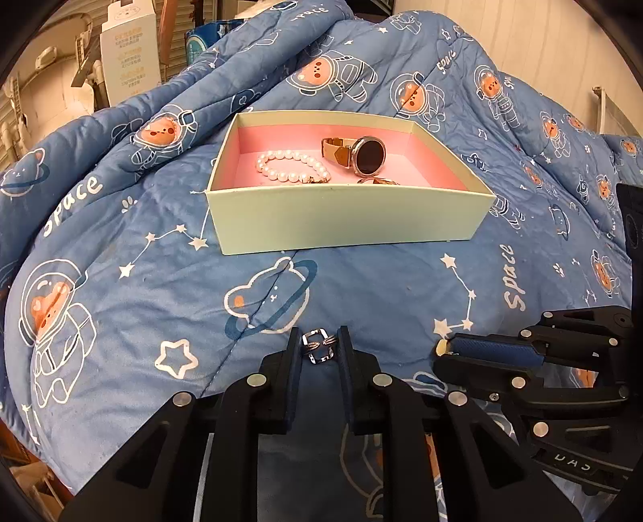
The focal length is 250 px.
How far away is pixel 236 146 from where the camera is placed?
20.5 cm

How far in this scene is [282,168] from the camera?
0.719ft

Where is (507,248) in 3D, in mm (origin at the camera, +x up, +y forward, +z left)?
(20, 181, -174)

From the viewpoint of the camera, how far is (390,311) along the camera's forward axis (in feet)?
0.444

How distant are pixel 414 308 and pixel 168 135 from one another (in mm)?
273

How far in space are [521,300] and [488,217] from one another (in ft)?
0.320

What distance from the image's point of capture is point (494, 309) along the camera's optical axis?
5.56 inches

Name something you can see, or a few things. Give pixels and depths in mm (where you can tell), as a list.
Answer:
- pearl bracelet [291, 167]
- pale green box [346, 219]: 144 mm
- rose-gold watch [364, 155]: 205 mm
- silver ring [318, 346]
- blue space-bear quilt [121, 289]: 113 mm

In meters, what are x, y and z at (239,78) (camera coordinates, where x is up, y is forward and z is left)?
(0.220, 0.208, 0.093)

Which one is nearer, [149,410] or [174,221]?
[149,410]

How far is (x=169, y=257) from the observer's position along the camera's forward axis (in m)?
0.136

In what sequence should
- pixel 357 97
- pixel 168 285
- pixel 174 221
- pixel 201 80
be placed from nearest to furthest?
pixel 168 285 < pixel 174 221 < pixel 201 80 < pixel 357 97

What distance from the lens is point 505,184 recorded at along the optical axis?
0.273 m

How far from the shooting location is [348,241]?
0.159 metres

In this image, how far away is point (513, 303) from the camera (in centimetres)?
14.4

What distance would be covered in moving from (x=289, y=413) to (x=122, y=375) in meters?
0.091

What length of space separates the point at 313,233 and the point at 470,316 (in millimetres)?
115

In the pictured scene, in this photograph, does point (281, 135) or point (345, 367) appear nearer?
point (345, 367)
